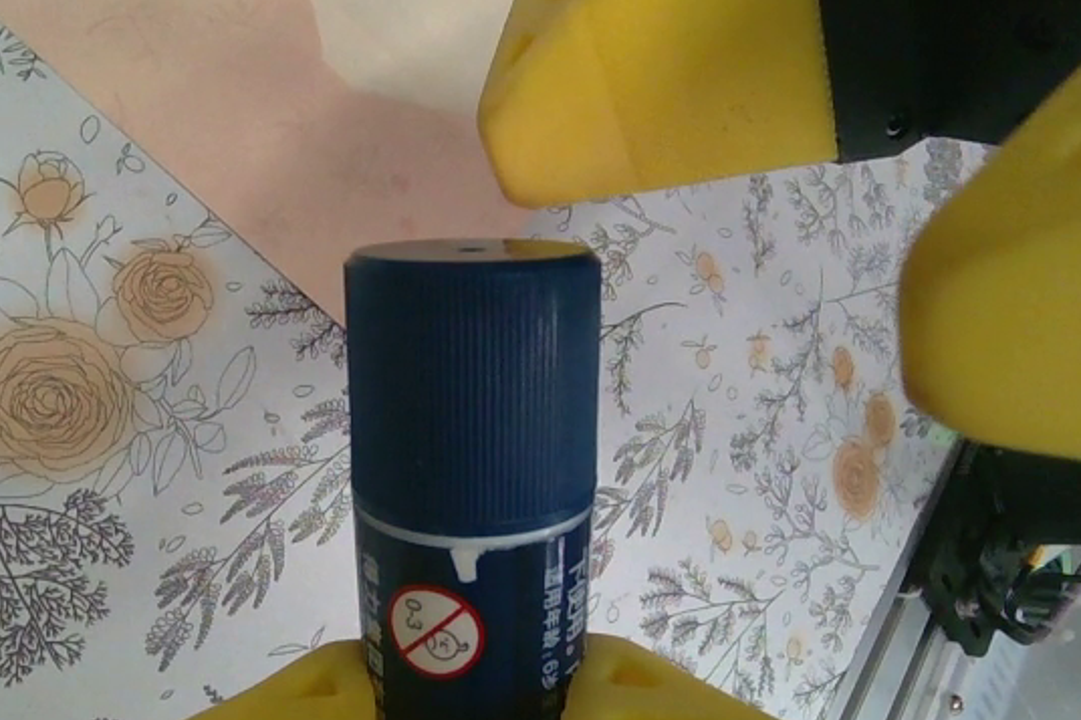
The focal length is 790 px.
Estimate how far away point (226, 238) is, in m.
0.233
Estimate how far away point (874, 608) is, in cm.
38.4
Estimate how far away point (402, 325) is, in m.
0.069
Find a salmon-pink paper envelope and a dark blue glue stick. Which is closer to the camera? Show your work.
Salmon-pink paper envelope: at (293, 61), depth: about 25.0 cm
Dark blue glue stick: at (472, 333), depth: about 6.7 cm
Comparison: 6.7 < 25.0
Answer: dark blue glue stick
